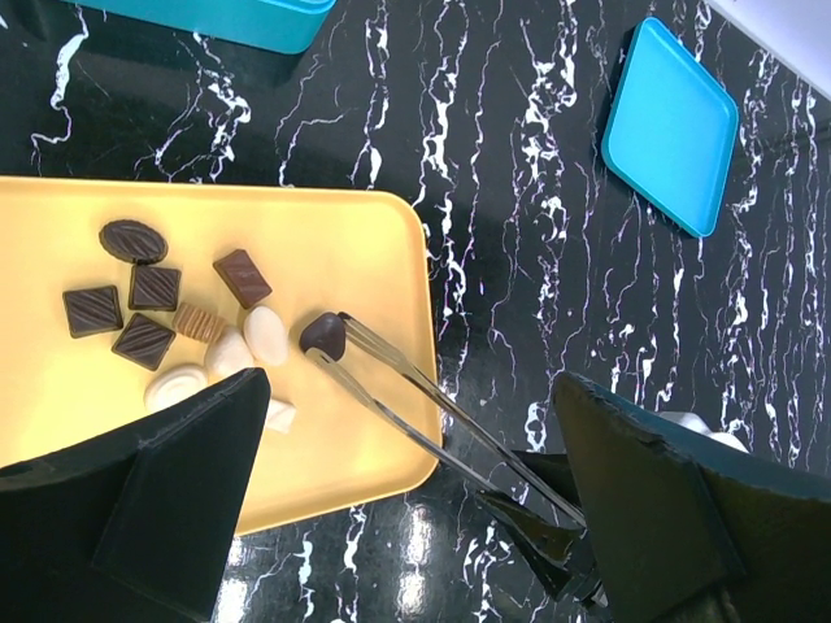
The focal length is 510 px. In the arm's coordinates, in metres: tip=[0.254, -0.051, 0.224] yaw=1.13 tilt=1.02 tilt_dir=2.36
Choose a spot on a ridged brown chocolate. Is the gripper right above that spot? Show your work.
Ridged brown chocolate: pixel (127, 240)
Going straight down, the gripper lands at: (258, 363)
Offset right in the picture ≈ -0.079 m
Offset up in the picture ≈ 0.072 m
Picture right, in the arm's axes = (cos(yaw), sin(yaw)) = (cos(1.13), sin(1.13)) = (0.427, 0.904)
Picture up, in the arm's axes = (-sin(yaw), cos(yaw)) = (-0.904, 0.427)
Move = offset right × picture right + offset up × picture up = -0.079 × (0.427, 0.904) + 0.072 × (-0.904, 0.427) = (-0.099, -0.041) m
Goal = tip + move = (0.254, -0.051) + (-0.099, -0.041) = (0.155, -0.092) m
Length of the move = √((-0.099)² + (-0.041)²) = 0.107 m
Lined up (within 0.02 m)? 0.107 ≥ 0.02, so no
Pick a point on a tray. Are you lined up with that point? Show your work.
Tray: pixel (333, 249)
Going straight down, the gripper lands at: (258, 363)
Offset right in the picture ≈ 0.049 m
Offset up in the picture ≈ 0.082 m
Picture right, in the arm's axes = (cos(yaw), sin(yaw)) = (cos(1.13), sin(1.13)) = (0.427, 0.904)
Picture up, in the arm's axes = (-sin(yaw), cos(yaw)) = (-0.904, 0.427)
Move = offset right × picture right + offset up × picture up = 0.049 × (0.427, 0.904) + 0.082 × (-0.904, 0.427) = (-0.053, 0.079) m
Goal = tip + move = (0.254, -0.051) + (-0.053, 0.079) = (0.201, 0.028) m
Length of the move = √((-0.053)² + 0.079²) = 0.095 m
Lined up (within 0.02 m)? 0.095 ≥ 0.02, so no
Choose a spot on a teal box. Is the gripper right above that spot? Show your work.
Teal box: pixel (283, 26)
Going straight down, the gripper lands at: (258, 363)
Offset right in the picture ≈ 0.001 m
Offset up in the picture ≈ 0.217 m
Picture right, in the arm's axes = (cos(yaw), sin(yaw)) = (cos(1.13), sin(1.13)) = (0.427, 0.904)
Picture up, in the arm's axes = (-sin(yaw), cos(yaw)) = (-0.904, 0.427)
Move = offset right × picture right + offset up × picture up = 0.001 × (0.427, 0.904) + 0.217 × (-0.904, 0.427) = (-0.196, 0.094) m
Goal = tip + move = (0.254, -0.051) + (-0.196, 0.094) = (0.058, 0.043) m
Length of the move = √((-0.196)² + 0.094²) = 0.217 m
Lined up (within 0.02 m)? 0.217 ≥ 0.02, so no
